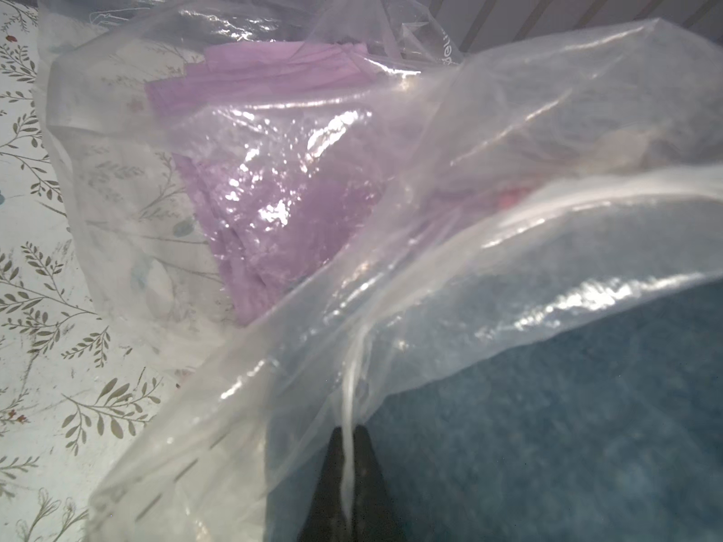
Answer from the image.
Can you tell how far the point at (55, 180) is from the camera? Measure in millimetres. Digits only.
248
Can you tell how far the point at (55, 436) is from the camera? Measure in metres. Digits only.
0.196
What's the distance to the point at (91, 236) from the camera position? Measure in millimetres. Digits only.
243
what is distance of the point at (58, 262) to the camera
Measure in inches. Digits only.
9.0
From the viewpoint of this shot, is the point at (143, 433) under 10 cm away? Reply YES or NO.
NO
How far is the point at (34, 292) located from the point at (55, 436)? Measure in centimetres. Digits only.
10.2
